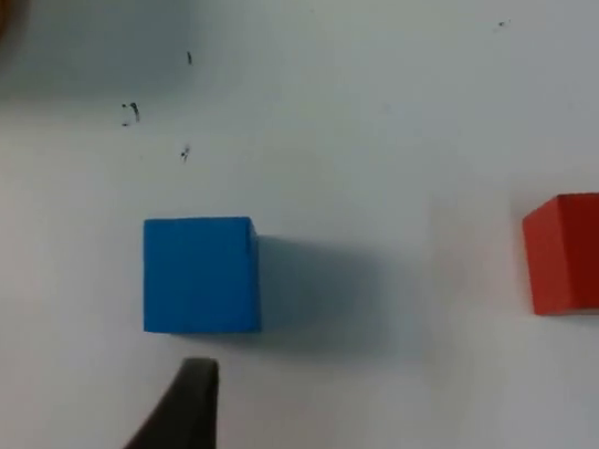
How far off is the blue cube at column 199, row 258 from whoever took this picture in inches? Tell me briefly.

11.8 in from the camera.

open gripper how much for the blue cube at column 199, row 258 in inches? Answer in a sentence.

It's about 2.0 in across.

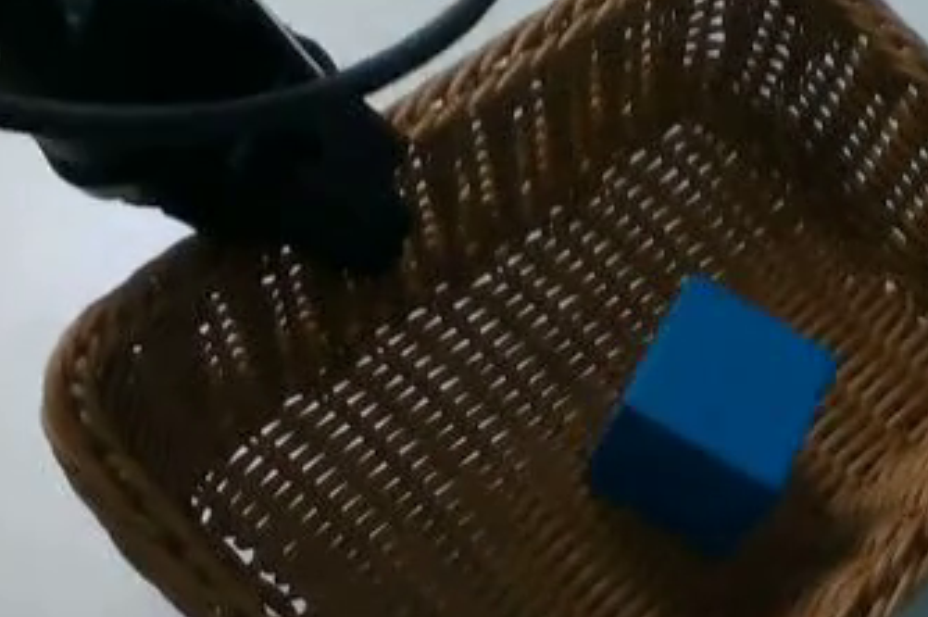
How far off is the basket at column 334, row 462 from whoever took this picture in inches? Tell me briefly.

21.1 in from the camera.

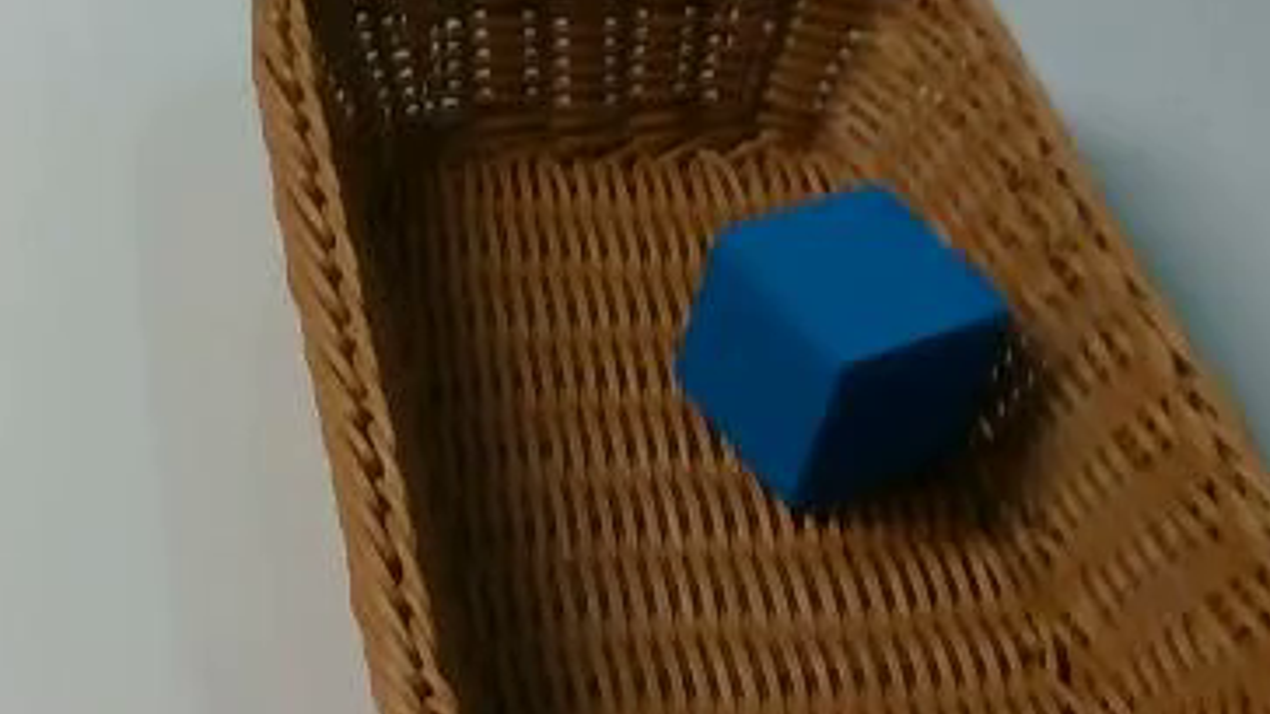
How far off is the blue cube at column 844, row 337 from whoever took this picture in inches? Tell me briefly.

19.3 in from the camera.

